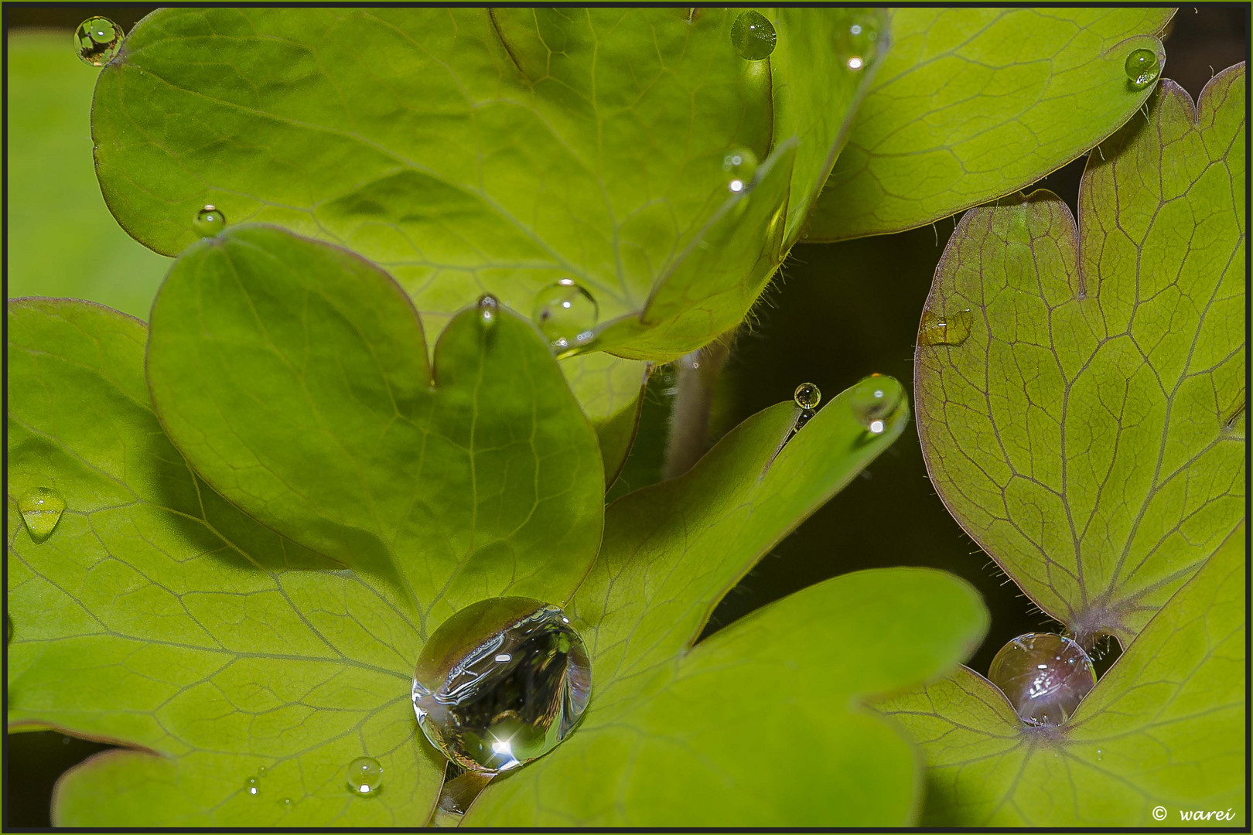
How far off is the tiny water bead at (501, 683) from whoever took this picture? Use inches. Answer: 1.2 in
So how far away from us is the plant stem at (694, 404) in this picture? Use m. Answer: 0.042 m
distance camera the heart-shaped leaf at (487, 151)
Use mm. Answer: 35 mm
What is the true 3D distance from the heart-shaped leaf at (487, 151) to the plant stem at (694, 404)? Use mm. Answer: 13 mm
